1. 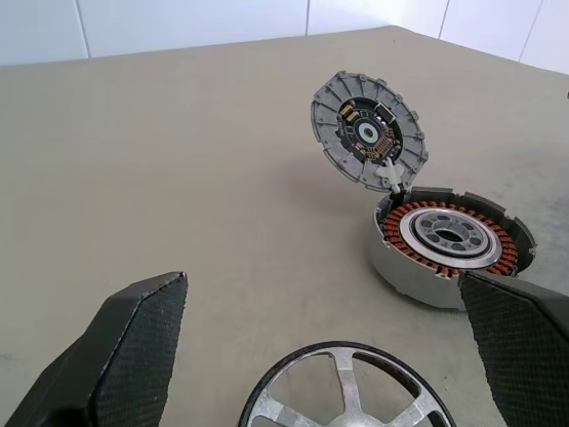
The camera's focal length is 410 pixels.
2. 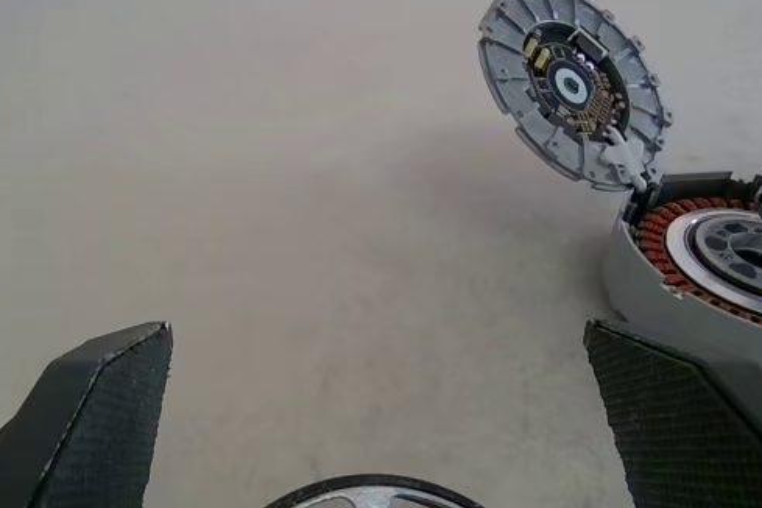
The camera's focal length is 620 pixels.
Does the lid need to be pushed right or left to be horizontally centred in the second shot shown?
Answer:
left
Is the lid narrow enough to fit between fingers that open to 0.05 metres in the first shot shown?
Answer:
no
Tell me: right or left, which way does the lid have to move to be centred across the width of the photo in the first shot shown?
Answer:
left
